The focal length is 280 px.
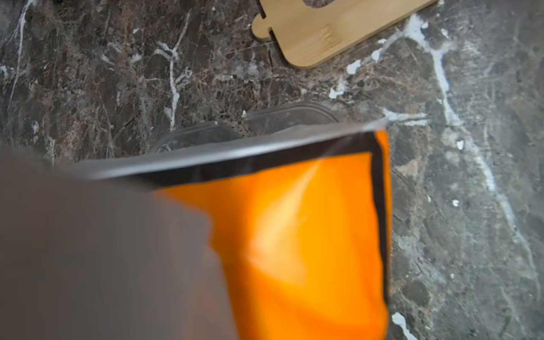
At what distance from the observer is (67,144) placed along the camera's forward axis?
0.304 metres

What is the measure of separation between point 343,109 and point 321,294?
200mm

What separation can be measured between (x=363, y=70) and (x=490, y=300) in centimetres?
17.6

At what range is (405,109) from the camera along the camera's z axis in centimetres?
24.0

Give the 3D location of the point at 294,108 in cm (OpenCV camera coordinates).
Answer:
(1.8, -5.2, 25.6)

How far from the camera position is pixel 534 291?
0.222m

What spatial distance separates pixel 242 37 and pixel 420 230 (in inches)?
8.46

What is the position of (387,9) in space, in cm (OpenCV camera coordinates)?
(9.2, -12.3, 24.0)

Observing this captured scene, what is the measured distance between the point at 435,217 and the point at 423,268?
0.119 ft

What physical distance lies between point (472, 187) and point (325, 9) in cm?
17.2

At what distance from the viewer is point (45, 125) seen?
1.022 ft

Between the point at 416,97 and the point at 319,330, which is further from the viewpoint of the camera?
the point at 416,97

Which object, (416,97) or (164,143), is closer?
(416,97)

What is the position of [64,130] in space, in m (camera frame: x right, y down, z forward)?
(-0.251, -0.044, 0.305)

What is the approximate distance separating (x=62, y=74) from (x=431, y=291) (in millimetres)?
427

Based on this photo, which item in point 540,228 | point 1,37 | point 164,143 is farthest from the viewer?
point 1,37

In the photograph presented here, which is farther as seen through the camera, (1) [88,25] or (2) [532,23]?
(1) [88,25]

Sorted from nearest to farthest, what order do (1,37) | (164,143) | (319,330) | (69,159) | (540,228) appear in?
1. (319,330)
2. (540,228)
3. (164,143)
4. (69,159)
5. (1,37)

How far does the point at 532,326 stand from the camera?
0.221 meters

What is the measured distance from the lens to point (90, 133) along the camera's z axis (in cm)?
29.8

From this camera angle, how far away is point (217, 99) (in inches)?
10.64

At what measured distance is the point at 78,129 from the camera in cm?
30.1

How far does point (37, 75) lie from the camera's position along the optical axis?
31.9 cm
